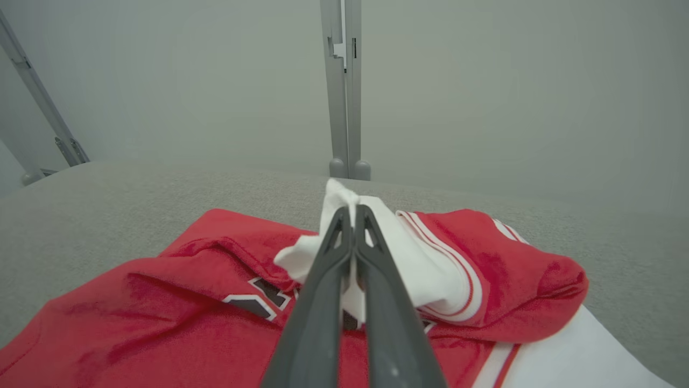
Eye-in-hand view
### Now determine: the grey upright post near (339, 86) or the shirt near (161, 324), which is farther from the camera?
Probably the grey upright post.

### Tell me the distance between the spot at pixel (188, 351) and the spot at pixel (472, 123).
About 0.567 m.

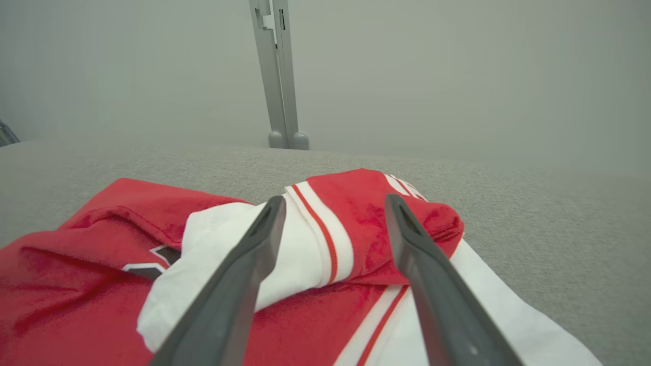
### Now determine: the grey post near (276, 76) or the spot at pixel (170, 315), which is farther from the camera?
Probably the grey post near (276, 76).

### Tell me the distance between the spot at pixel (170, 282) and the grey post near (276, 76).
About 0.516 m.

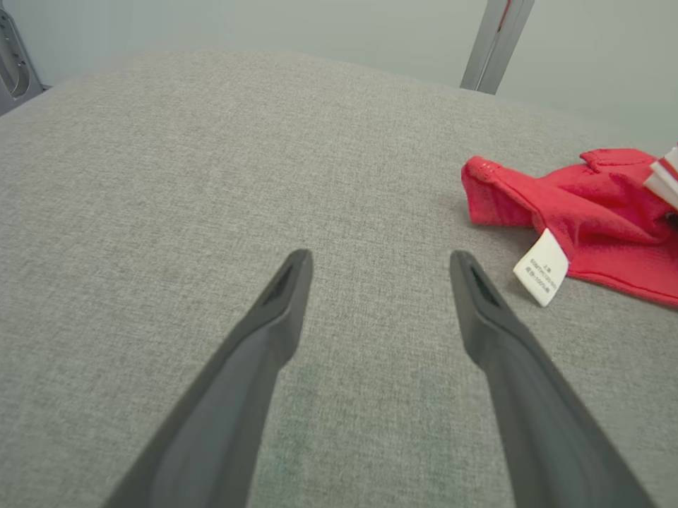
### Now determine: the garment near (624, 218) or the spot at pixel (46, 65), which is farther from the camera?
Probably the spot at pixel (46, 65).

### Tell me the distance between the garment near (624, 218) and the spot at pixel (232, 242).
About 0.232 m.

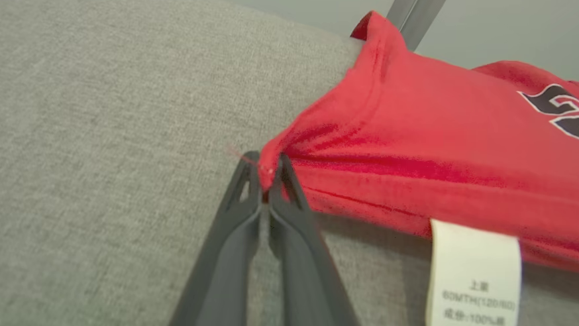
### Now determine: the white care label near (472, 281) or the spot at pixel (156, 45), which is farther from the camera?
Probably the spot at pixel (156, 45).

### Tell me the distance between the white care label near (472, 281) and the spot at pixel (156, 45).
About 0.177 m.

